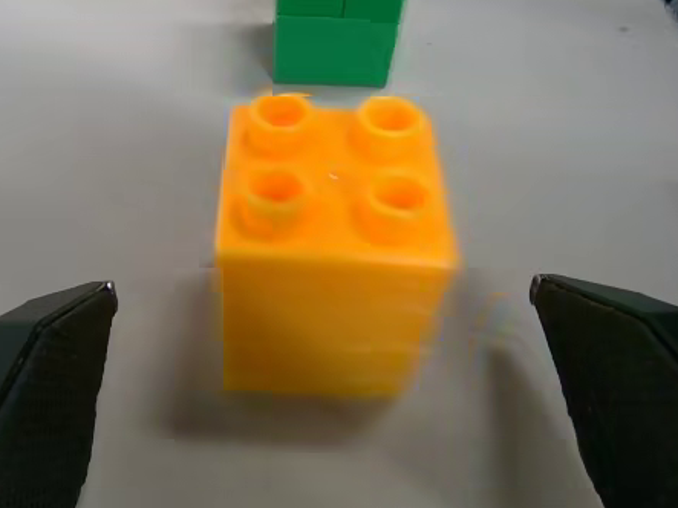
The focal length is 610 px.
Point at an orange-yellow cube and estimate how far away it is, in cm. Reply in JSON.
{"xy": [339, 259], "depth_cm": 8.0}
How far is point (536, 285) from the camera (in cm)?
10.1
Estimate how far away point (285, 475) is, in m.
0.096
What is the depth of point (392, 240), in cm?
8.0
